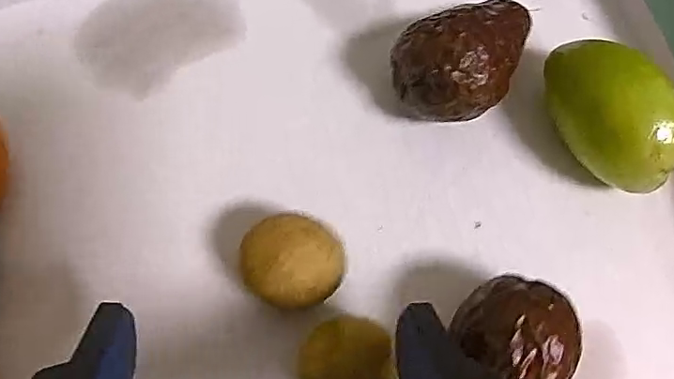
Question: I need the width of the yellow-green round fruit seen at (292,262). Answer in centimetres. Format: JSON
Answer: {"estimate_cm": 2.6}

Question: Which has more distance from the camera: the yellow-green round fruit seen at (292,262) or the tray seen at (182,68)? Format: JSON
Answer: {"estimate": "tray"}

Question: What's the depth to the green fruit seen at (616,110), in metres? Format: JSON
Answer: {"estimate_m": 0.134}

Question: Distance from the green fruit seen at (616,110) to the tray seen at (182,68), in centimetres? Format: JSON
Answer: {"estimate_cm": 13.3}

